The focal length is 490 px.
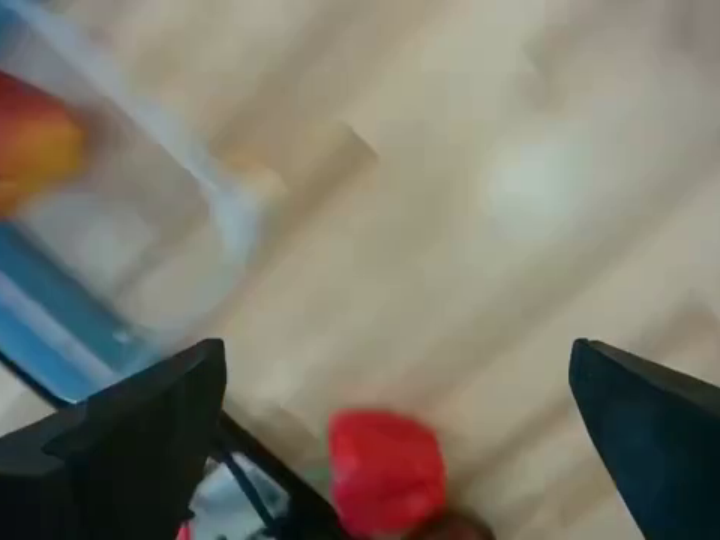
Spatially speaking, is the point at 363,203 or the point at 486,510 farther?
the point at 486,510

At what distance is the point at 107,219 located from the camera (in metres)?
0.315

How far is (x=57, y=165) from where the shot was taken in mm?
260

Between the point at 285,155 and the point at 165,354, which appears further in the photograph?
the point at 165,354

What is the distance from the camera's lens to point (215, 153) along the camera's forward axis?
0.979ft

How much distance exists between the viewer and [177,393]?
83 mm

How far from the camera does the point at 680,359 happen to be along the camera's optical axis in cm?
30.8

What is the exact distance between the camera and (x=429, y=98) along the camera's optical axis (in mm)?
280

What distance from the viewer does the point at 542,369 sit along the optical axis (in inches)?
12.50

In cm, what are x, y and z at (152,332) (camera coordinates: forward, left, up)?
(33.3, 14.4, -4.3)

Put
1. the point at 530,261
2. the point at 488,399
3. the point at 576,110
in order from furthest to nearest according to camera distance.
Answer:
the point at 488,399 → the point at 530,261 → the point at 576,110

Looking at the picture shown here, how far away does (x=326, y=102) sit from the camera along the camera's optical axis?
0.285 metres

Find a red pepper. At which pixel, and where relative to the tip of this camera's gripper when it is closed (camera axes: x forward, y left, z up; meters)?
[384, 468], offset (0.178, -0.005, -0.098)

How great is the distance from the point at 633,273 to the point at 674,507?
252mm

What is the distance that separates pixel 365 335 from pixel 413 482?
0.095m

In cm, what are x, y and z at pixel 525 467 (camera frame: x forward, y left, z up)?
(33.7, -11.6, -13.8)

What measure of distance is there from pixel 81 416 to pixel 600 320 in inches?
12.00

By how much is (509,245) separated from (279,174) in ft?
0.483
